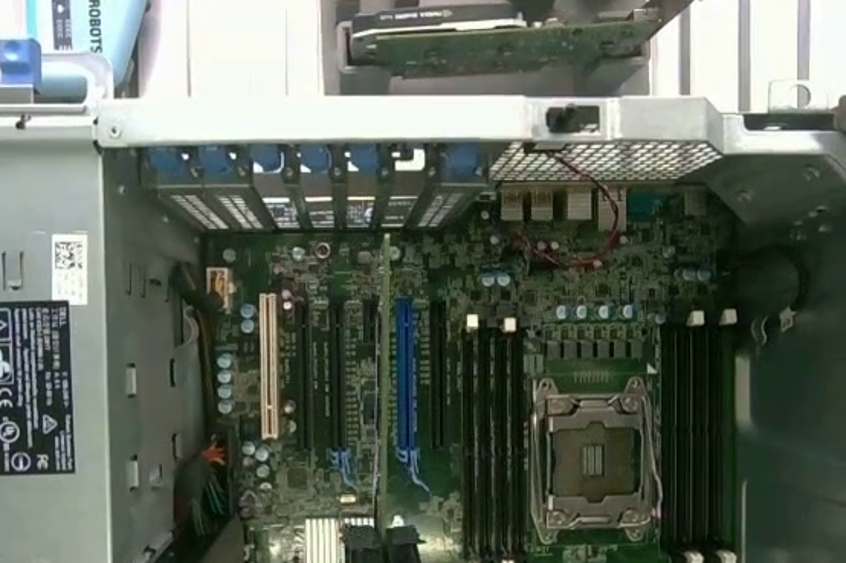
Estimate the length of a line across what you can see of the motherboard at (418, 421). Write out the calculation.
Physical span ~ 31.6 cm
Opposite edges: (220, 423), (730, 420)
Span in pixels = sqrt((730 - 220)**2 + (423 - 420)**2) = 510 px
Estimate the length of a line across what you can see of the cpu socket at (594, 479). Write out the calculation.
Physical span ~ 8.3 cm
Opposite edges: (594, 394), (594, 528)
Span in pixels = 528 - 394 = 134 px
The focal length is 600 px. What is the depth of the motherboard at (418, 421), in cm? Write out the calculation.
Depth = focal length * physical span / span in pixels = 600 * 31.6 / 510 = 37.2 cm
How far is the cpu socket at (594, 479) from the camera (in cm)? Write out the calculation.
Depth = focal length * physical span / span in pixels = 600 * 8.3 / 134 = 37.2 cm
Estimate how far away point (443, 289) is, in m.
0.369
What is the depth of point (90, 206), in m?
0.220
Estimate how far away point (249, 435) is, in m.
0.366
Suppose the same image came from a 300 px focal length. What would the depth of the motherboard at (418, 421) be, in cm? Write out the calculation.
Depth = focal length * physical span / span in pixels = 300 * 31.6 / 510 = 18.6 cm
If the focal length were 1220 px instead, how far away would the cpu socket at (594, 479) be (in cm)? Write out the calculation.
Depth = focal length * physical span / span in pixels = 1220 * 8.3 / 134 = 75.6 cm
